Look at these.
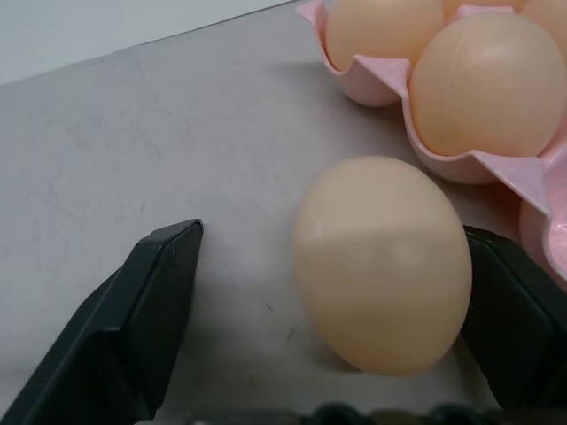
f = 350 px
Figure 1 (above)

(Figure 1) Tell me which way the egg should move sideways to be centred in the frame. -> left
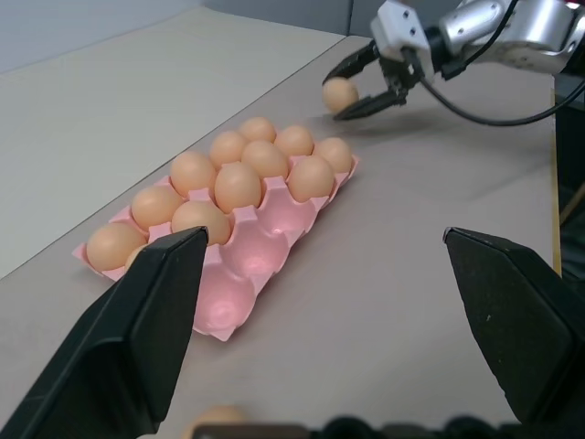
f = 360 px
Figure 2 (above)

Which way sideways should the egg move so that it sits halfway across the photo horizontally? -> right
